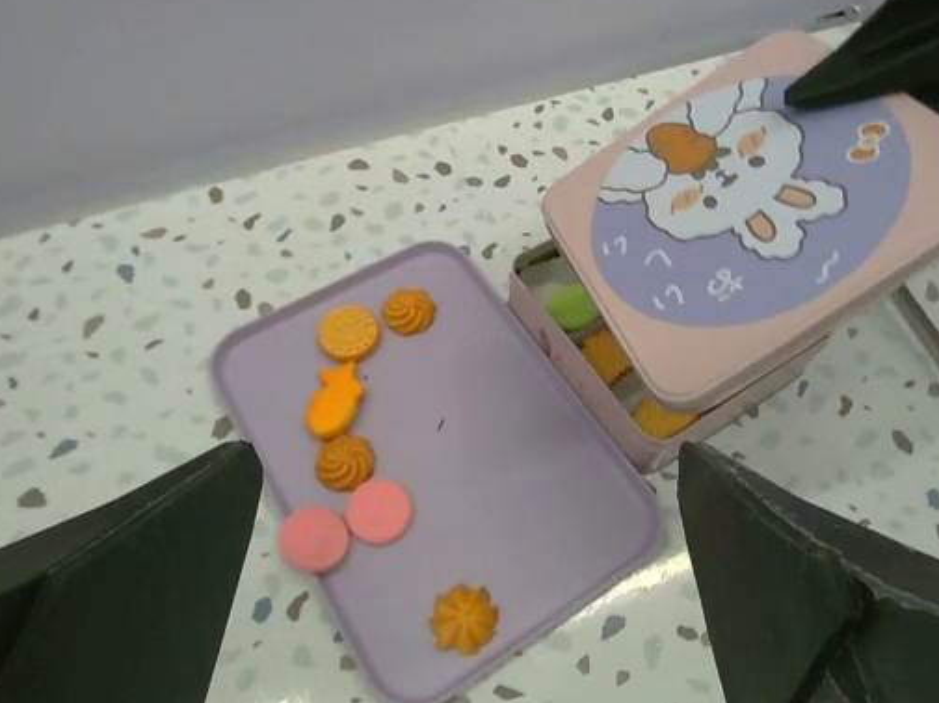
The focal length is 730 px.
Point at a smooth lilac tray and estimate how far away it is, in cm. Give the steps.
Pixel: (514, 462)
Opposite edges: (322, 288), (542, 634)
Size in pixels = sqrt((542 - 322)^2 + (634 - 288)^2) = 410 px
Actual size: about 30.8 cm
Distance = focal length * actual size / size in pixels = 730 * 30.8 / 410 = 54.8 cm
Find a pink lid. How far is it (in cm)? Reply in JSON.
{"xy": [772, 220], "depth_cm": 35.2}
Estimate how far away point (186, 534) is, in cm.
11.3
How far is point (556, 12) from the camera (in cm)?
68.2
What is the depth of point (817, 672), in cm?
8.5
